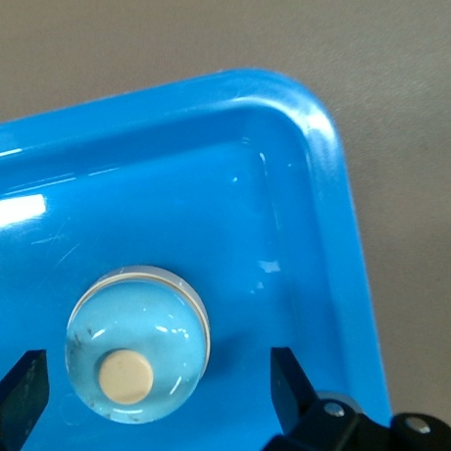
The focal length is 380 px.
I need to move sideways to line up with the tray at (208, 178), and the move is 22 mm to the right.
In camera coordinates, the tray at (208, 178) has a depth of 172 mm.
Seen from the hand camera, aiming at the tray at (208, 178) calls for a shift up.
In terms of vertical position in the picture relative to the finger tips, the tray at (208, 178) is further up.
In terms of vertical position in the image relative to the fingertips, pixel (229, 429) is further down.
